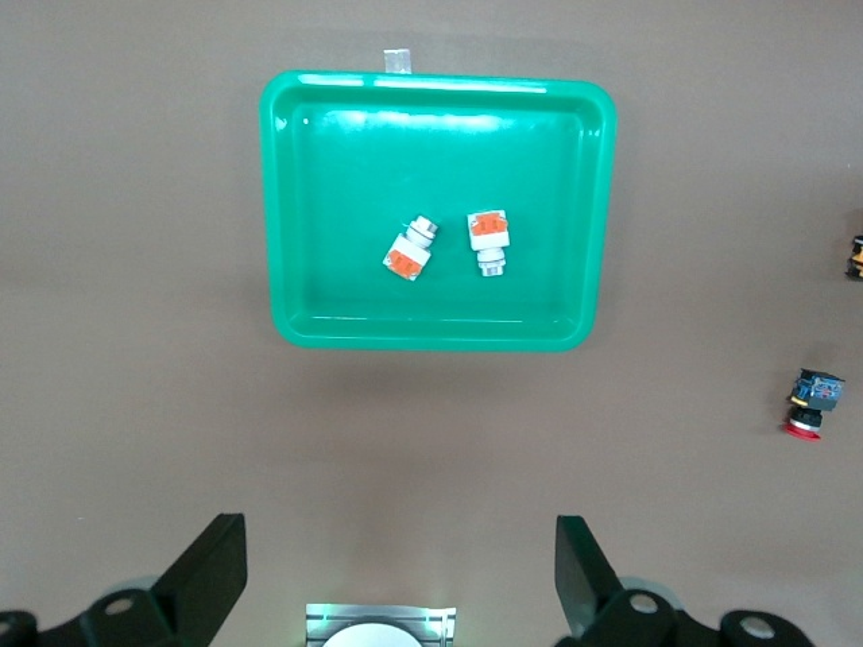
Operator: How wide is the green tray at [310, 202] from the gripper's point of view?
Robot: Roughly 33.3 centimeters
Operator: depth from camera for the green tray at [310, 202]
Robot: Roughly 52.7 centimeters
